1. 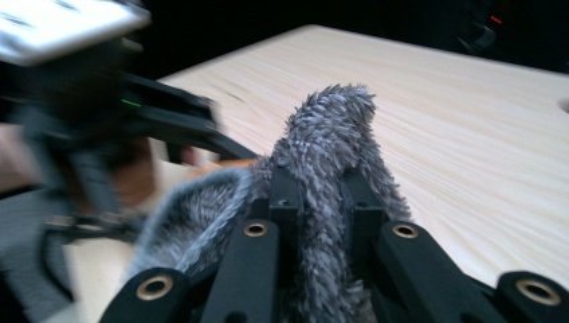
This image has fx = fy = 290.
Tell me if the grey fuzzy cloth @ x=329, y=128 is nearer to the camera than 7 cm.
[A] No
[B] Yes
[A] No
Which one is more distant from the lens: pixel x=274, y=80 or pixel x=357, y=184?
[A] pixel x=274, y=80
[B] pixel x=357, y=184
[A] pixel x=274, y=80
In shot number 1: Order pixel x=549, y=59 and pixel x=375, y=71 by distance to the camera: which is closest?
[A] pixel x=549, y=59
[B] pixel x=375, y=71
[B] pixel x=375, y=71
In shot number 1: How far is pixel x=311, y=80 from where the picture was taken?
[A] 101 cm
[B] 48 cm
[B] 48 cm
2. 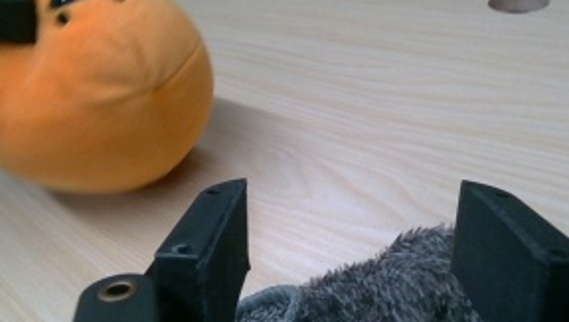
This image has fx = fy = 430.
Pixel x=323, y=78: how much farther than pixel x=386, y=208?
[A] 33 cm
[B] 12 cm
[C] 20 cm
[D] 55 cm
[B] 12 cm
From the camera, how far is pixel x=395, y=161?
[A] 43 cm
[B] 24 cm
[B] 24 cm
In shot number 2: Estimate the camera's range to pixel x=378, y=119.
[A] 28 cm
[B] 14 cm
[A] 28 cm
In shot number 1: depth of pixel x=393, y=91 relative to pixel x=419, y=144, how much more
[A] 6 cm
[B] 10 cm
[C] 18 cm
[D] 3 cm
[B] 10 cm
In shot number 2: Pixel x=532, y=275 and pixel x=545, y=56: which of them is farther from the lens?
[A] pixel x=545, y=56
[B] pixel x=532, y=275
[A] pixel x=545, y=56
